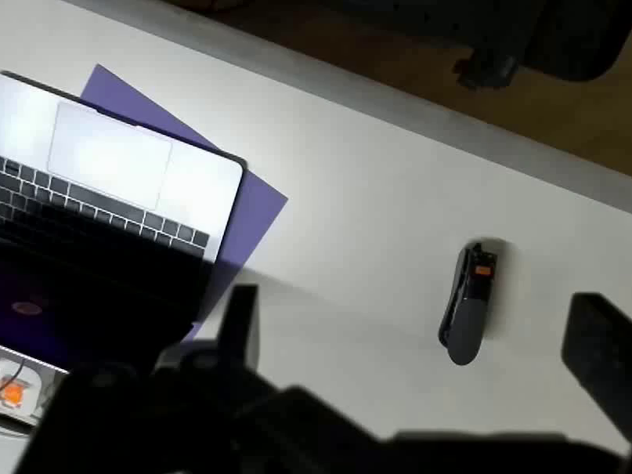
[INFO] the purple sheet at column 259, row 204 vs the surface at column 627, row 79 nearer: The purple sheet at column 259, row 204.
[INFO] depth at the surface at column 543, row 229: 0.639 m.
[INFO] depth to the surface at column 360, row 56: 1.399 m.
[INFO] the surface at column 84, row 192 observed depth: 0.673 m.
